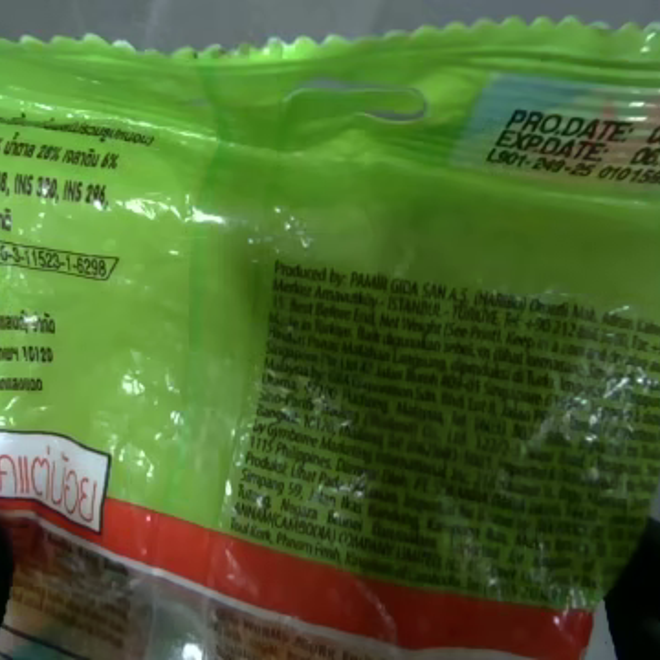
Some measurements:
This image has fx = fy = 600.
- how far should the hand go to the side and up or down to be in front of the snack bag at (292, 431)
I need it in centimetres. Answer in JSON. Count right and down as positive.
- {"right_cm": -0.1, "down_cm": -2.1}
